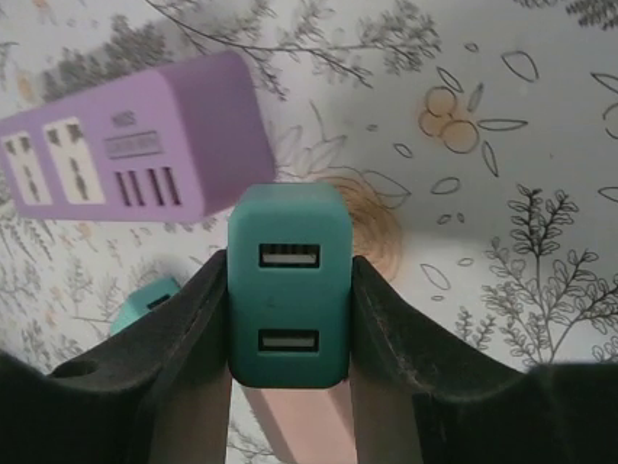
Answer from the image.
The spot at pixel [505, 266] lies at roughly 146 mm from the camera.
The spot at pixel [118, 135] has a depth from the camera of 188 mm.
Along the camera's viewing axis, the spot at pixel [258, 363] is 121 mm out.
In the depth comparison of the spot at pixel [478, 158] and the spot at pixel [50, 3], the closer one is the spot at pixel [478, 158].
